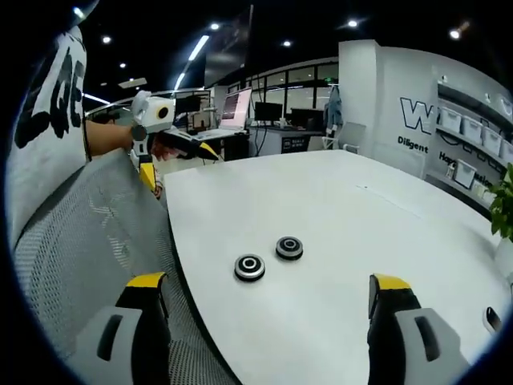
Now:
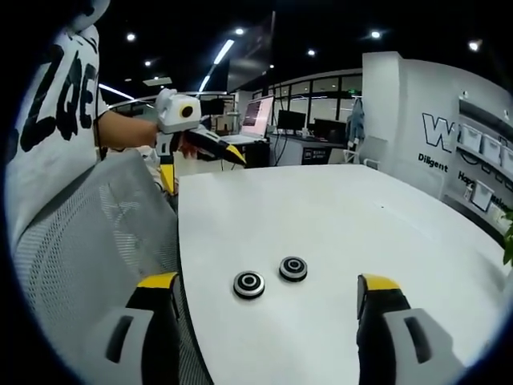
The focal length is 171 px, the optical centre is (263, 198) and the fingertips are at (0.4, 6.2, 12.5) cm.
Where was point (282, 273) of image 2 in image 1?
[279, 252]
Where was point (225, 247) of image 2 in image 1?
[220, 234]
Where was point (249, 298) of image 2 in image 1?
[251, 281]
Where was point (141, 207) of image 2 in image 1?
[131, 205]
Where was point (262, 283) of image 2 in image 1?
[262, 265]
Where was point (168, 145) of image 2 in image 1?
[145, 145]
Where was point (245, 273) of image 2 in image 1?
[245, 257]
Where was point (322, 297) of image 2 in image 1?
[320, 273]
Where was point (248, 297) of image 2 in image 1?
[249, 280]
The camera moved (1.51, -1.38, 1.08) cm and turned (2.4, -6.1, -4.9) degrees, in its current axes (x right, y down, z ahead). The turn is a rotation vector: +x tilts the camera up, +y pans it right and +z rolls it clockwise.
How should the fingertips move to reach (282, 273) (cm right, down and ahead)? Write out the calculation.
Same point in image 1: (279, 252)
Lens distortion: too large to triangulate
Depth by eye ≈ 23.7 cm
Right of the camera ≈ 2.9 cm
Down from the camera ≈ 11.2 cm
Offset = (right, down, depth) − fingertips = (2.9, 11.2, 23.7) − (0.4, 6.2, 12.5) = (2.5, 5.0, 11.2) cm
If I closed now, would that point be between the fingertips? no
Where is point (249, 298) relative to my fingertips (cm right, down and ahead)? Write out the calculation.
Same point in image 1: (251, 281)
Lens distortion: large, but it mostly cancels out here
Without the rotation = (251, 281) rotated by (-2.4, 6.1, 4.9) degrees = (262, 289)
Disparity in x = 262 − 249 = 13 px
Pixels from centre = 262 − 263 = -1 px
Depth = (focal length × move right − pixels from centre × move ahead) / disparity = (171 × 1.51 − (-1) × 1.08) / 13 = (258.21 − (-1.08)) / 13 = 259.29 / 13 = 19.9 cm
Right of the camera ≈ -1.8 cm
Down from the camera ≈ 13.4 cm
Offset = (right, down, depth) − fingertips = (-1.8, 13.4, 19.9) − (0.4, 6.2, 12.5) = (-2.2, 7.2, 7.4) cm
If I closed now, would that point be between the fingertips? no
